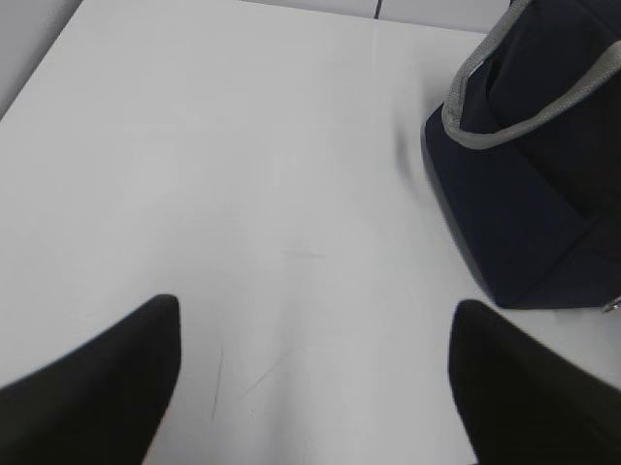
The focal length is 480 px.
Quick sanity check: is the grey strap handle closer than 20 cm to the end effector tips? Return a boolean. false
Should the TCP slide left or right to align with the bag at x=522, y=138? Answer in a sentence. The bag at x=522, y=138 is positioned to the gripper's right.
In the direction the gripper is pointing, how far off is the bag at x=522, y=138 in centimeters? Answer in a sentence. The approach-axis offset between the TCP and the bag at x=522, y=138 is 26.4 cm.
